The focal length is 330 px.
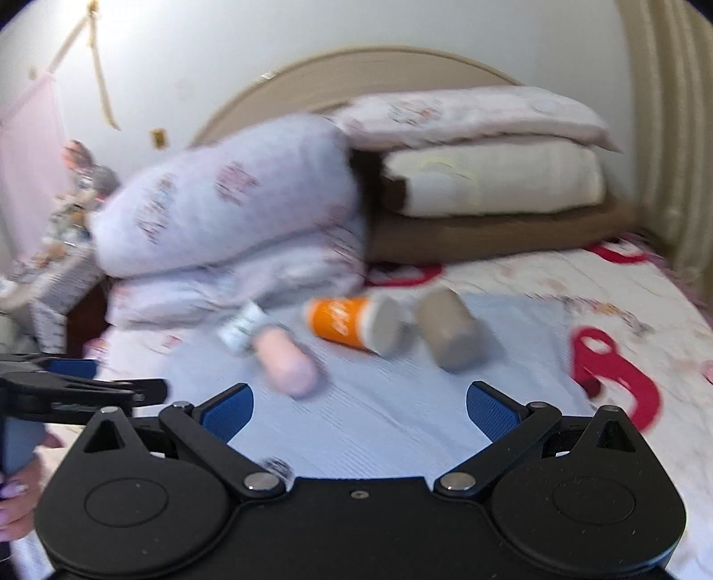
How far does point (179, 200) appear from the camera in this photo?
561mm

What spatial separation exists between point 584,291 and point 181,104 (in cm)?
143.7

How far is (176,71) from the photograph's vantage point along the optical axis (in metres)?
0.896

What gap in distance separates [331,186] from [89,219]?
1.224 m

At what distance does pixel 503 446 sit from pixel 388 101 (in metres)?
0.760

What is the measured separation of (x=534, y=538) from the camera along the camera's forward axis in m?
0.039

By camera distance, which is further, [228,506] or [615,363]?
[615,363]

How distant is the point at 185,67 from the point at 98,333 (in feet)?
3.723

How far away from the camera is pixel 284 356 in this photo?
0.444 meters

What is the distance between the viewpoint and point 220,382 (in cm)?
49.4

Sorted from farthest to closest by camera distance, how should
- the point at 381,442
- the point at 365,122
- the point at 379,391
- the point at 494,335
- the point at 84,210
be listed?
the point at 84,210 > the point at 365,122 > the point at 494,335 > the point at 379,391 > the point at 381,442

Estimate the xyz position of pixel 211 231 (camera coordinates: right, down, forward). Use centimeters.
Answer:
(-27.7, -15.0, 57.7)

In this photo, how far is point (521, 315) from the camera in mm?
495

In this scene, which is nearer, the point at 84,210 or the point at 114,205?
the point at 114,205

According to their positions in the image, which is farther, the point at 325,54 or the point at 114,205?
the point at 325,54

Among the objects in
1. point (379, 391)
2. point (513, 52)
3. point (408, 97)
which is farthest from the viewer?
point (513, 52)

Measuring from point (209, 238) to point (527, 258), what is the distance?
658 millimetres

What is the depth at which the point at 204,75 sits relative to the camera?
0.911 m

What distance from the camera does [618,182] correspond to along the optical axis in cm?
92.8

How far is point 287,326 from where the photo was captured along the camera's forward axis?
23.13 inches

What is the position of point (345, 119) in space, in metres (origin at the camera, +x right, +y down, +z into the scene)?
(-0.024, -0.391, 0.602)

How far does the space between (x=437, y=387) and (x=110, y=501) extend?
403mm

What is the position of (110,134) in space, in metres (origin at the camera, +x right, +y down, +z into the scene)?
(-1.135, -0.813, 1.049)
